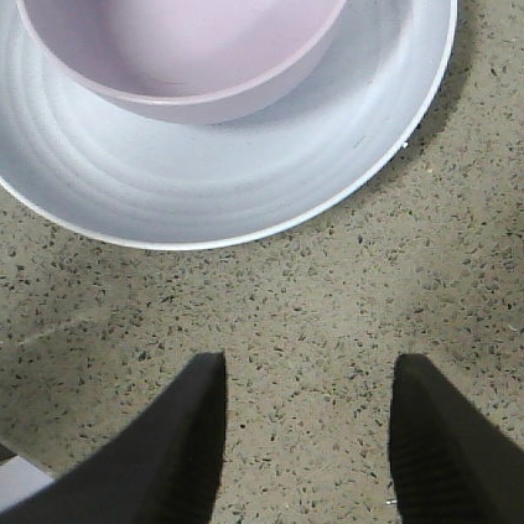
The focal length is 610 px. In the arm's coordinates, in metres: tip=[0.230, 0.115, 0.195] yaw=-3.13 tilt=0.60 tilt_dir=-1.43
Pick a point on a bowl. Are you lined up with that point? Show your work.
Bowl: at (191, 45)
Where the gripper would land, going straight down: (334, 397)
Error right in the image ≈ -0.067 m
Error up in the image ≈ 0.156 m
Image right, in the arm's axes = (cos(yaw), sin(yaw)) = (cos(-3.13), sin(-3.13)) = (-1.000, -0.012)
Image up, in the arm's axes = (-sin(yaw), cos(yaw)) = (0.012, -1.000)
Move = error right × image right + error up × image up = -0.067 × (-1.000, -0.012) + 0.156 × (0.012, -1.000) = (0.069, -0.155) m
Goal = tip + move = (0.230, 0.115) + (0.069, -0.155) = (0.299, -0.040) m
Length of the move = √(0.069² + (-0.155)²) = 0.170 m
Lined up (within 0.02 m)? 0.170 ≥ 0.02, so no
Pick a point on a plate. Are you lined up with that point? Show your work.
Plate: at (128, 179)
Where the gripper would land, going straight down: (334, 397)
Error right in the image ≈ -0.089 m
Error up in the image ≈ 0.090 m
Image right, in the arm's axes = (cos(yaw), sin(yaw)) = (cos(-3.13), sin(-3.13)) = (-1.000, -0.012)
Image up, in the arm's axes = (-sin(yaw), cos(yaw)) = (0.012, -1.000)
Move = error right × image right + error up × image up = -0.089 × (-1.000, -0.012) + 0.090 × (0.012, -1.000) = (0.090, -0.089) m
Goal = tip + move = (0.230, 0.115) + (0.090, -0.089) = (0.320, 0.026) m
Length of the move = √(0.090² + (-0.089)²) = 0.127 m
Lined up (within 0.02 m)? 0.127 ≥ 0.02, so no
